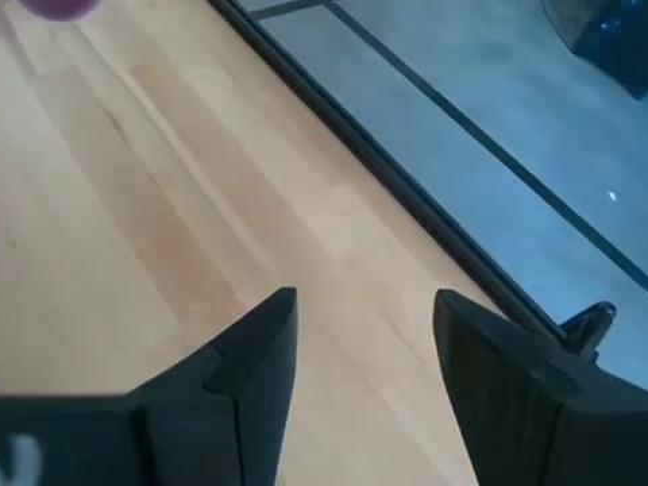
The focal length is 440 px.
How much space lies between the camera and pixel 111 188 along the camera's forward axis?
395 mm

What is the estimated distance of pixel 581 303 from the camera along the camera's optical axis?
155.2cm

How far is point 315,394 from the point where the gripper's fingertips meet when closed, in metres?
0.244

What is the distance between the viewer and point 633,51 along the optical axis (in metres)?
2.280

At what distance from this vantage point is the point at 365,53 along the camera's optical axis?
219.1cm

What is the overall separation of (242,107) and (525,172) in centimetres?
168.5

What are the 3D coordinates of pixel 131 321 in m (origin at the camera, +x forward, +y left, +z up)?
(0.337, 0.147, -0.060)

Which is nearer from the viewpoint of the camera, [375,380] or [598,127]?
[375,380]

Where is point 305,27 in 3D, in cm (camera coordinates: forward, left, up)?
(221.2, 9.1, 108.6)

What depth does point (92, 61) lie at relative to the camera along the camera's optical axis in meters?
0.474

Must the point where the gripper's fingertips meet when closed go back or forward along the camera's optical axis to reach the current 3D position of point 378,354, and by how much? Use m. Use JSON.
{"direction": "forward", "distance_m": 0.250}

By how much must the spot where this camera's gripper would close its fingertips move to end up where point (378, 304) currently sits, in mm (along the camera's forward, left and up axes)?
(274, -36, -35)

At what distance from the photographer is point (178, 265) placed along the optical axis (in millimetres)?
369

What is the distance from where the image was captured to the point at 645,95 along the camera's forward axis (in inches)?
91.09

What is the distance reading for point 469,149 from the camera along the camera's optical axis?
1918 mm

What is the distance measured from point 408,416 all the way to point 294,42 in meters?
2.121

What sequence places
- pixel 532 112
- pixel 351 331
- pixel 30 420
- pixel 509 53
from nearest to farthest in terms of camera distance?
pixel 30 420 < pixel 351 331 < pixel 532 112 < pixel 509 53

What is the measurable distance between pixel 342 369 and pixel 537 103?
2.210 meters

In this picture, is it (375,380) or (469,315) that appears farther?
(375,380)

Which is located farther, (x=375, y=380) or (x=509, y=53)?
(x=509, y=53)

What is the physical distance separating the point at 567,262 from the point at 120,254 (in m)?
1.681

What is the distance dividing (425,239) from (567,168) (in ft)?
5.843

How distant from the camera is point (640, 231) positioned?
175.0 centimetres

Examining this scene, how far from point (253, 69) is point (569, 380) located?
0.516 m

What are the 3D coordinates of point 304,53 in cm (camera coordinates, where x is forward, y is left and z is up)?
(210.2, 9.3, 90.8)

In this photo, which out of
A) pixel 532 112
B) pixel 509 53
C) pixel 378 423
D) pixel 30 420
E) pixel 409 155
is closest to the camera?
pixel 30 420

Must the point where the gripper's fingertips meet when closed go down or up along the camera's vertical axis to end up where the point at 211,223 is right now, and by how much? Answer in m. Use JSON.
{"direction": "up", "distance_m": 0.036}
